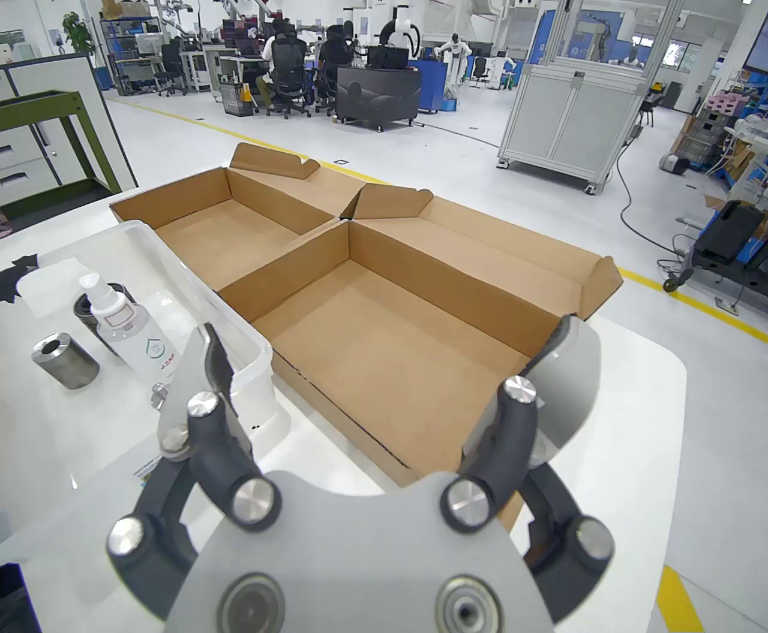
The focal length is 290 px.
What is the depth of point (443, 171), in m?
2.626
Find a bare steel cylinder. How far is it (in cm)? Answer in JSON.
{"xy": [66, 362], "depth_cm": 27.4}
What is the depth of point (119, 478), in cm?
16.5
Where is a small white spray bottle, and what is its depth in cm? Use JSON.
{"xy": [129, 335], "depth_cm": 23.8}
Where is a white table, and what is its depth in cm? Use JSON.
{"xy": [635, 382], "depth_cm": 32.5}
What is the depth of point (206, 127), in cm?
332.2
